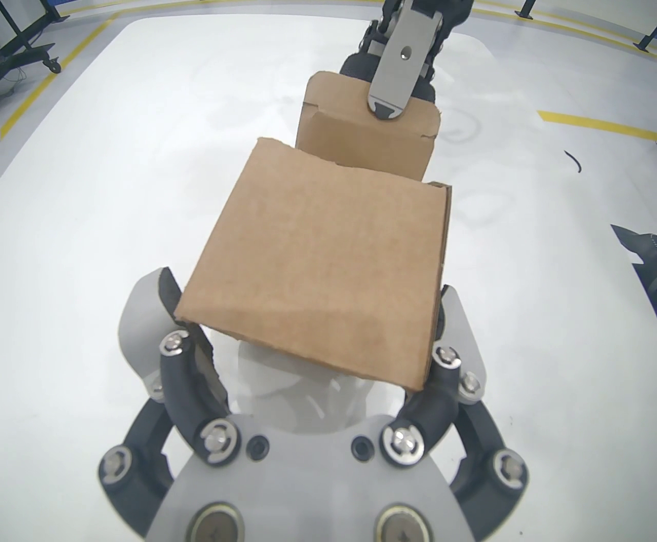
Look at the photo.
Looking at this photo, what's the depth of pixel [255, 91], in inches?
10.7 in
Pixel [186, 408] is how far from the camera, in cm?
6.5 cm
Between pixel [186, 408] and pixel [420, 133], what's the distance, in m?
0.171 m
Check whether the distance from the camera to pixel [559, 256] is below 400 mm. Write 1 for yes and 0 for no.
1
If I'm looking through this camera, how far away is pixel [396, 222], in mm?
97 mm
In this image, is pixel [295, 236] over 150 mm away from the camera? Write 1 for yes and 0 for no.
0
